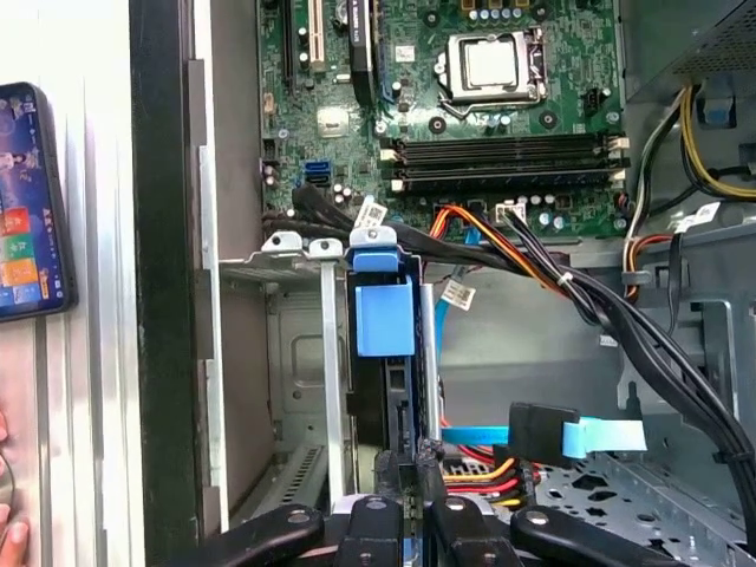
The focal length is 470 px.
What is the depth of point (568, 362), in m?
0.326
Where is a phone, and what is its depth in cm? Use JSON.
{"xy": [38, 278], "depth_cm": 32.7}
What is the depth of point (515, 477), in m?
0.175
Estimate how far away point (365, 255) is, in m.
0.169
